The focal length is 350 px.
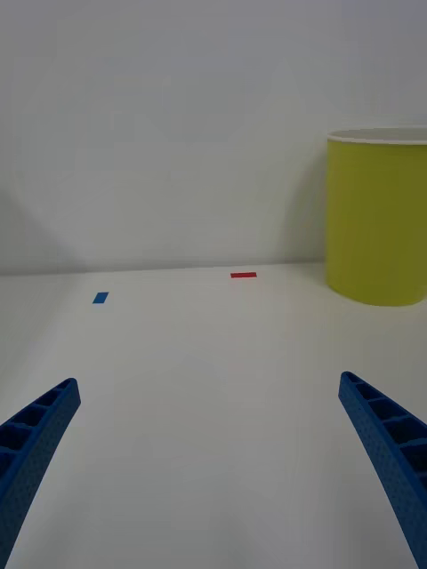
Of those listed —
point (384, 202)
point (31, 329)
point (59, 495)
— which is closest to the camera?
point (59, 495)

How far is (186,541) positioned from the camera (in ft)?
0.815

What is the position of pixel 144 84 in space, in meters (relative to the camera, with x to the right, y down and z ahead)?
(-0.101, -0.301, 0.519)

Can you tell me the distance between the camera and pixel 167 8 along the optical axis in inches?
18.68

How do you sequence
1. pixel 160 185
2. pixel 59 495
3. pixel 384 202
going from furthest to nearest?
1. pixel 160 185
2. pixel 384 202
3. pixel 59 495

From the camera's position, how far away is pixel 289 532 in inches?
9.90

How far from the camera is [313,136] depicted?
0.557 meters

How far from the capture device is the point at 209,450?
0.312 metres

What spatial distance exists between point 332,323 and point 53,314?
1.351 ft

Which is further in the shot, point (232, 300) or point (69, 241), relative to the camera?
point (69, 241)

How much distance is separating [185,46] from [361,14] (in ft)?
0.815

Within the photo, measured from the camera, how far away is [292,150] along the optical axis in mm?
568

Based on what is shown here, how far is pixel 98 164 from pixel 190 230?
0.189 m

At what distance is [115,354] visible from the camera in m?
0.439

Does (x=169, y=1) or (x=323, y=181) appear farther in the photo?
(x=323, y=181)

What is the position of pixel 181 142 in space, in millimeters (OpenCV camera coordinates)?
(-50, -230, 559)

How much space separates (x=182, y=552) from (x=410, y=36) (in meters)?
0.671

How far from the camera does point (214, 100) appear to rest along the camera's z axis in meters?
0.531

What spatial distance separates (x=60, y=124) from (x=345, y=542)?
62.3 centimetres

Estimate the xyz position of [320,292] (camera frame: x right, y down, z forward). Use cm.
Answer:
(17.4, 1.1, 56.0)

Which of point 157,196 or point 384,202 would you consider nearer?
point 384,202

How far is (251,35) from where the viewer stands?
491 mm

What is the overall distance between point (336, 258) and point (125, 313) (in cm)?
33.1
